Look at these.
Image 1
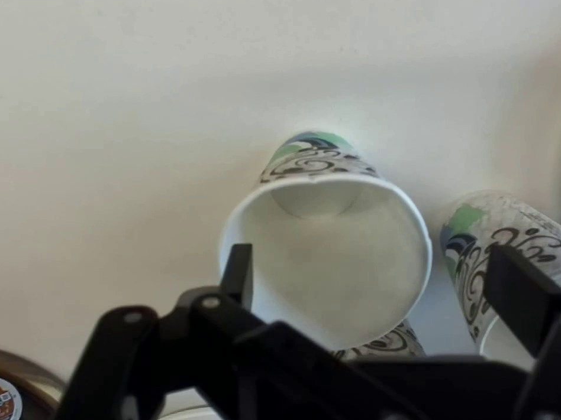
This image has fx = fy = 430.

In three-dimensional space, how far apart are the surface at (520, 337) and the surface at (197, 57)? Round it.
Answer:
8 in
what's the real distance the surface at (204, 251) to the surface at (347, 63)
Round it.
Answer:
6 in
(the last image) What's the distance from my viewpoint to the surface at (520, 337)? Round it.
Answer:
5 in
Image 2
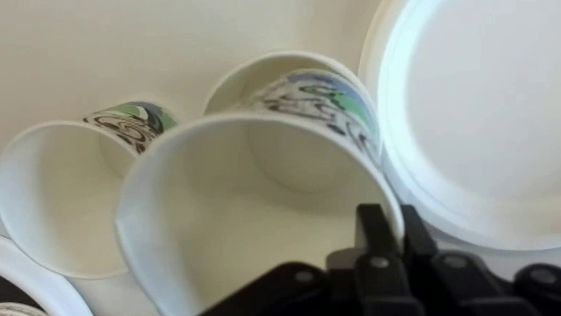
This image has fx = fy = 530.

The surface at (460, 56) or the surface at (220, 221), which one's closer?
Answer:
the surface at (220, 221)
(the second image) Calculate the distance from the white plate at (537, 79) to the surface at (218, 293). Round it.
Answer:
10 in
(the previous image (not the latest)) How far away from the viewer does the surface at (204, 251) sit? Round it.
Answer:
12 in
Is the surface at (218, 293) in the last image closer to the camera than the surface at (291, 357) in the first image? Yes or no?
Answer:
no
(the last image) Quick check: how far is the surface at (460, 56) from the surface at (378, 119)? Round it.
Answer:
3 in
